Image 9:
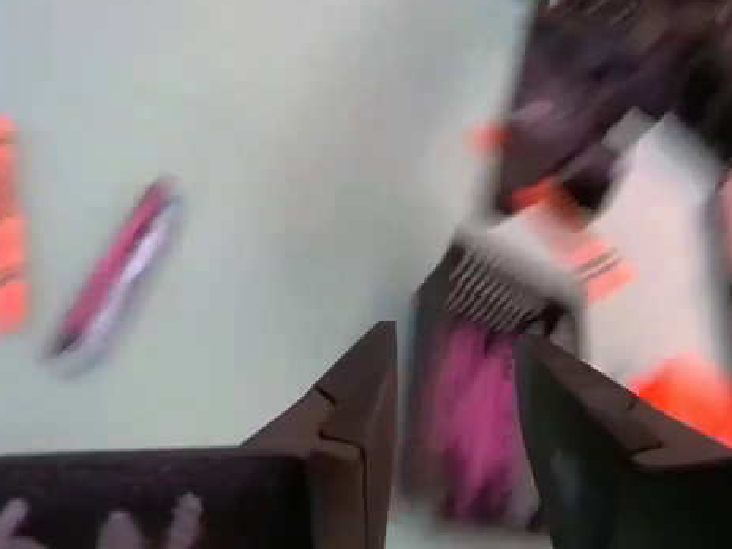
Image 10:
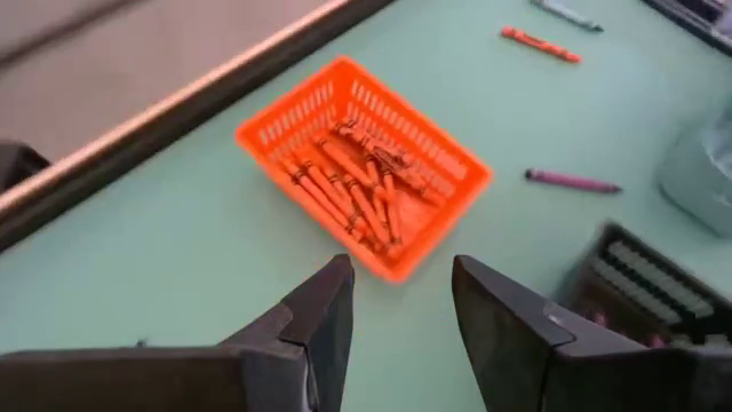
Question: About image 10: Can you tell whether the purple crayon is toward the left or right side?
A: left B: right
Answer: B

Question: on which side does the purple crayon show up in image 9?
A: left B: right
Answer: A

